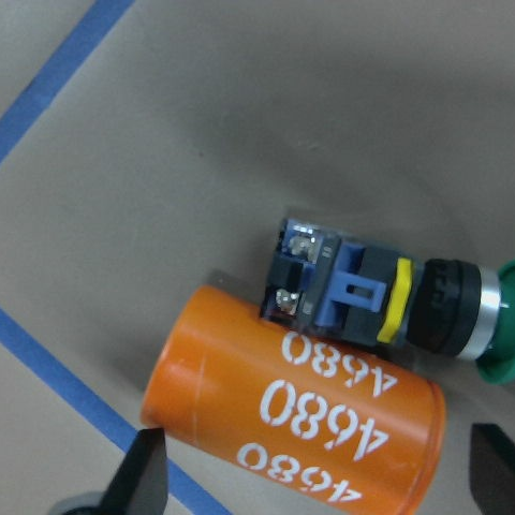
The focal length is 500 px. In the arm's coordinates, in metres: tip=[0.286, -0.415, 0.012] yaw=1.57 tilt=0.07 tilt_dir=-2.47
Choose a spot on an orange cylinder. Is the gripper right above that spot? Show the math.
Orange cylinder: pixel (328, 421)
Spot straight below the gripper: (314, 437)
Offset right in the image: about 0.004 m
Offset up in the image: about 0.015 m
Image right, in the arm's axes = (cos(yaw), sin(yaw)) = (cos(1.57), sin(1.57)) = (0.001, 1.000)
Image up, in the arm's axes = (-sin(yaw), cos(yaw)) = (-1.000, 0.001)
Move = offset right * image right + offset up * image up = 0.004 * (0.001, 1.000) + 0.015 * (-1.000, 0.001) = (-0.015, 0.004) m
Goal = tip + move = (0.286, -0.415) + (-0.015, 0.004) = (0.271, -0.411) m
Distance to move = sqrt((-0.015)^2 + 0.004^2) = 0.016 m
Lined up (within 0.02 m)? 0.016 < 0.02, so yes
